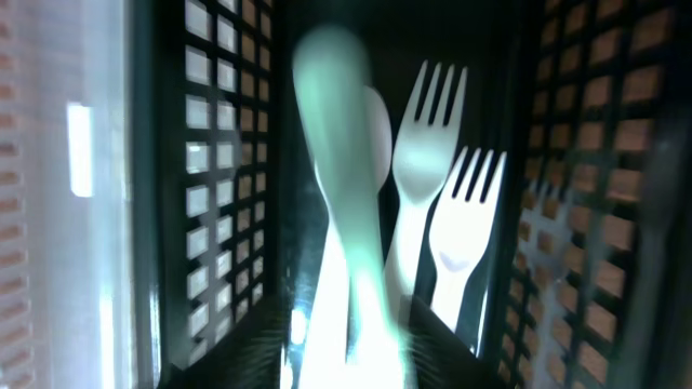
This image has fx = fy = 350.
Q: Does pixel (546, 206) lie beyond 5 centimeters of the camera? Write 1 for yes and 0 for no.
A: 1
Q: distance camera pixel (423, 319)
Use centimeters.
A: Looks like 8.2 centimeters.
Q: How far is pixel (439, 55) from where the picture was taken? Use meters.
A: It's 0.146 meters away.
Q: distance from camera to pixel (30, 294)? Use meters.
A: 0.179 meters, roughly.
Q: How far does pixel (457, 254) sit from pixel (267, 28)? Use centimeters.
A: Close to 12.2 centimeters.
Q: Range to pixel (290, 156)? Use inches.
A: 6.3 inches from the camera.
